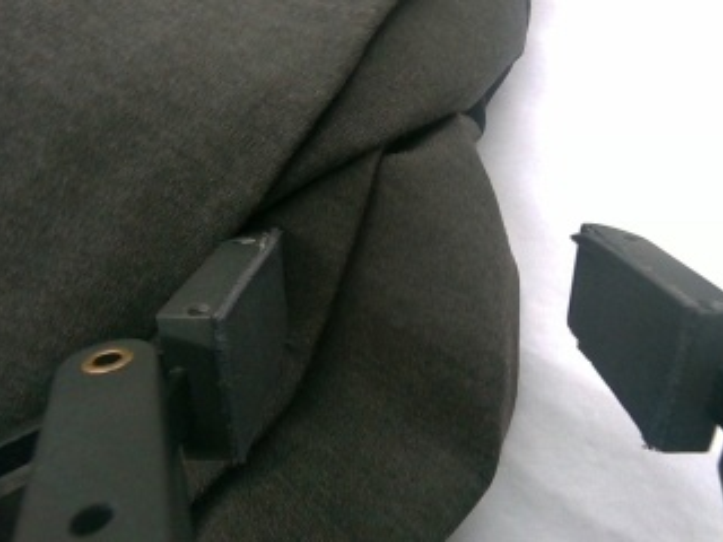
1. Which is farther out, the garment at x=120, y=159 or the surface at x=256, y=344?
garment at x=120, y=159
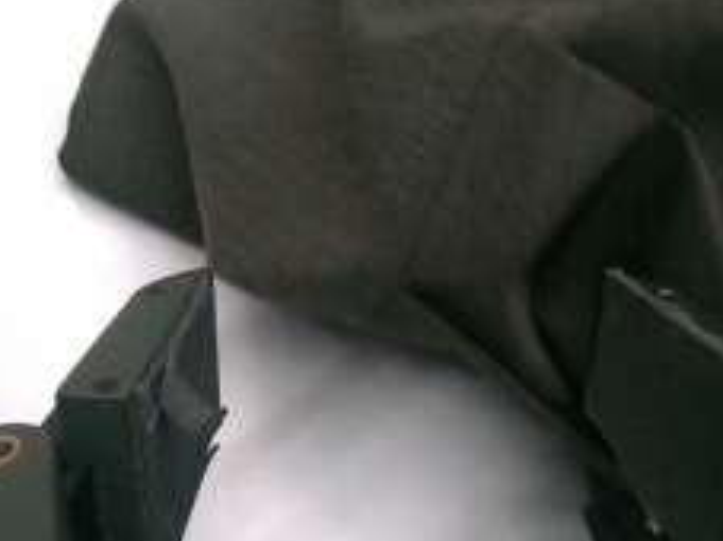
2. Which is farther out, the surface at x=578, y=418 or the surface at x=125, y=351?
surface at x=578, y=418
